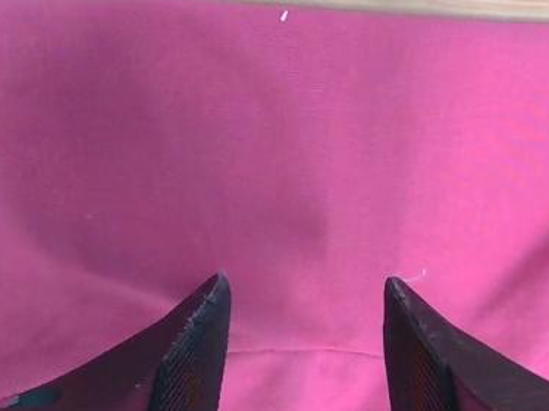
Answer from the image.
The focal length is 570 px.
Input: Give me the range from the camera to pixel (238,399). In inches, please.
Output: 6.9in.
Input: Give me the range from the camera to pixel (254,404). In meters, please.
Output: 0.177m.
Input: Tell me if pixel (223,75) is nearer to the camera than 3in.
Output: No.
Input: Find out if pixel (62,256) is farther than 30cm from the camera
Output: No.
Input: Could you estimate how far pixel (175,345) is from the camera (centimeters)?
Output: 9.8cm.
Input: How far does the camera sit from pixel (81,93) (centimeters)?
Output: 14.1cm.
